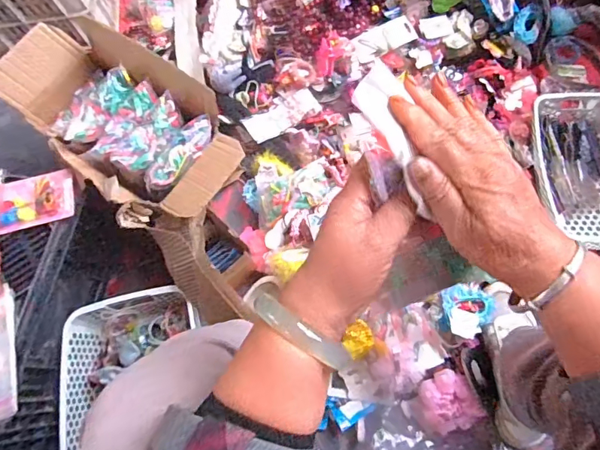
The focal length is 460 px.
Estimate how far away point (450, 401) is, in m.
0.696
